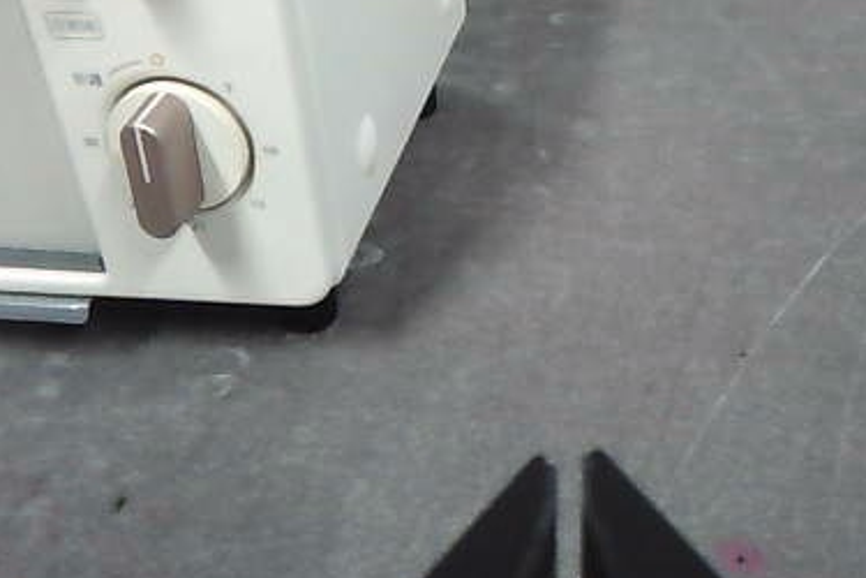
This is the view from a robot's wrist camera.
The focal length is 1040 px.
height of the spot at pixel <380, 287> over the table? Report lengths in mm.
It's 0 mm up.
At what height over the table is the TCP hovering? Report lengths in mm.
The drop is 112 mm.
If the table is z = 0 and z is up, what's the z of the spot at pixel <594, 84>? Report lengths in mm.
It's 0 mm up.
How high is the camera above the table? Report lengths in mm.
It's 206 mm up.
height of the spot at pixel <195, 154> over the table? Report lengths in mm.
Its height is 78 mm.
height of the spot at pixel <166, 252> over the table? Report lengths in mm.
It's 44 mm up.
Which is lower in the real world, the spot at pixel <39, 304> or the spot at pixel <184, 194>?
It's the spot at pixel <39, 304>.
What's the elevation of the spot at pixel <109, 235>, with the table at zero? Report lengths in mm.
It's 48 mm up.
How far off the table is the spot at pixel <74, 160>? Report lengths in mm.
It's 71 mm up.
